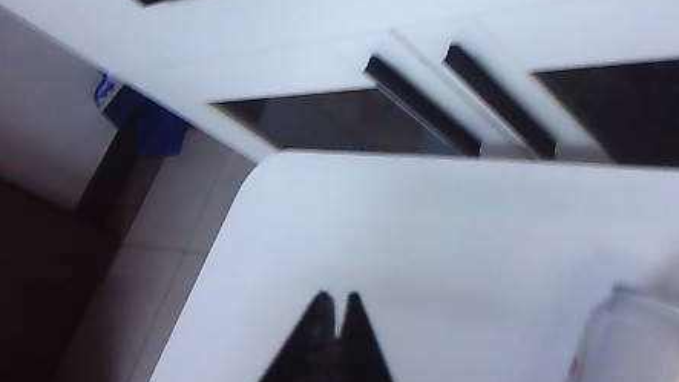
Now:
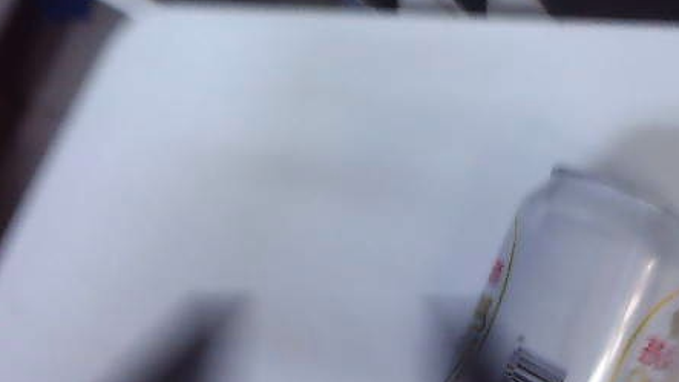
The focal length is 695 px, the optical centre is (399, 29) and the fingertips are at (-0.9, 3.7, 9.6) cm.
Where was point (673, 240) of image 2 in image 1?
out of view
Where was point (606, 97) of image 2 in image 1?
[655, 228]
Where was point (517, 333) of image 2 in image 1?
out of view
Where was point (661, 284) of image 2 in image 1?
out of view
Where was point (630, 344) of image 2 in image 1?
out of view
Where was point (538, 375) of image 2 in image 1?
out of view
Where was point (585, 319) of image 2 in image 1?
out of view
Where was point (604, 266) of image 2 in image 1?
[654, 361]
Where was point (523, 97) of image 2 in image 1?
[588, 228]
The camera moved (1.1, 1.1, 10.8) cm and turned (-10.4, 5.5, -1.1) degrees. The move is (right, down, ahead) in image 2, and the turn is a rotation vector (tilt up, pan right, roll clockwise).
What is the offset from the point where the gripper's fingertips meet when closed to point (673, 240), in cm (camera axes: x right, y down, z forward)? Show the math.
Same point in image 1: out of view, so can't triangulate
Depth ≈ 23.6 cm
Right of the camera = (x - centre x) * depth / focal length = (673 - 399) * 23.6 / 695 = 9.3 cm
Down from the camera = (y - centre y) * depth / focal length = (240 - 29) * 23.6 / 695 = 7.2 cm
From the fingertips = (right, down, depth) - fingertips = (9.3, 7.2, 23.6) - (-0.9, 3.7, 9.6) = (10.2, 3.5, 14.0) cm
If I closed now, would that point be between the fingertips? no
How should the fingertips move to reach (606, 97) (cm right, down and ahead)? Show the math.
Same point in image 1: (655, 228)
Lens distortion: small
Corrected for the turn = (655, 228) rotated by (10.4, -5.5, 1.1) degrees = (572, 97)
Disparity in x = 572 - 606 = -34 px
Pixels from centre = 572 - 399 = 173 px
Depth = (focal length * move right - pixels from centre * move ahead) / disparity = (695 * 1.1 - 173 * 10.8) / (-34) = (764.5 - 1868.4) / (-34) = -1103.9 / (-34) = 32.5 cm
Right of the camera = (x - centre x) * depth / focal length = (606 - 399) * 32.5 / 695 = 9.7 cm
Down from the camera = (y - centre y) * depth / focal length = (97 - 29) * 32.5 / 695 = 3.2 cm
From the fingertips = (right, down, depth) - fingertips = (9.7, 3.2, 32.5) - (-0.9, 3.7, 9.6) = (10.6, -0.5, 22.9) cm
If I closed now, would that point be between the fingertips? no
